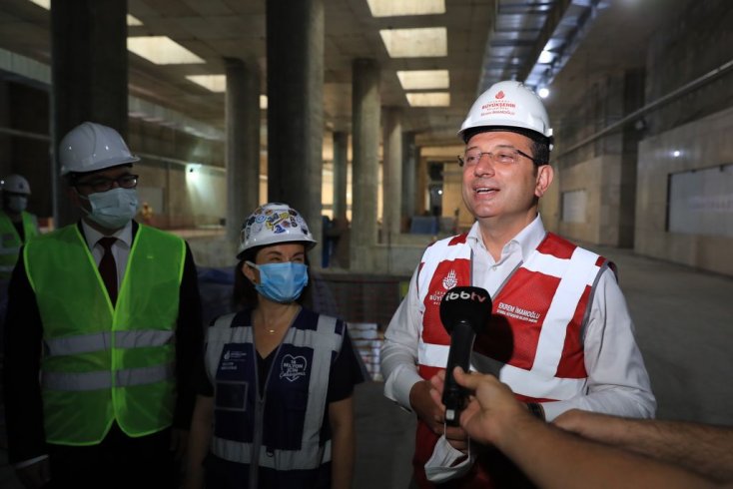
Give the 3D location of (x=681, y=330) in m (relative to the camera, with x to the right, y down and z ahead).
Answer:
(4.65, 1.27, 7.36)

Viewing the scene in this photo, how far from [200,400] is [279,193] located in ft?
27.2

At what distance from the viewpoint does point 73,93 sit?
7.46m

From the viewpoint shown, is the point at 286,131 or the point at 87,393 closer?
the point at 87,393

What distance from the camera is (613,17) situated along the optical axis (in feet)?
48.8

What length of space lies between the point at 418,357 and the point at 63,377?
1637 millimetres

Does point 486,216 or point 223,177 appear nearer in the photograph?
point 486,216

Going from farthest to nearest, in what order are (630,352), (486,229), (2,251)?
(2,251)
(486,229)
(630,352)

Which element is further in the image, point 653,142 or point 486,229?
point 653,142

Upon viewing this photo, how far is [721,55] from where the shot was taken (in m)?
12.4

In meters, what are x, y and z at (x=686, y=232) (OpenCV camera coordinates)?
(9.27, -0.36, 14.45)

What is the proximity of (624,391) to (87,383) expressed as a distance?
7.34ft

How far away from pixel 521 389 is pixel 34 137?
24463 millimetres

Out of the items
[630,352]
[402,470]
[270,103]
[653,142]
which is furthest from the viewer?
[653,142]

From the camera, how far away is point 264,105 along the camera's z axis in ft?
89.1

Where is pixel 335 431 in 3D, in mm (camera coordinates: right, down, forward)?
(-143, 849, 2262)

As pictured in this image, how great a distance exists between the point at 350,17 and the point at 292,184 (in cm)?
687

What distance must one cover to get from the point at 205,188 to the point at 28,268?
1478 inches

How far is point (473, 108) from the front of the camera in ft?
6.77

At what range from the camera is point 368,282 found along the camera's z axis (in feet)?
22.5

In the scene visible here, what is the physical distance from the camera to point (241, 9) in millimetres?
14188

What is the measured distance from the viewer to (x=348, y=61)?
18.9m

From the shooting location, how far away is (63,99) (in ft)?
24.6
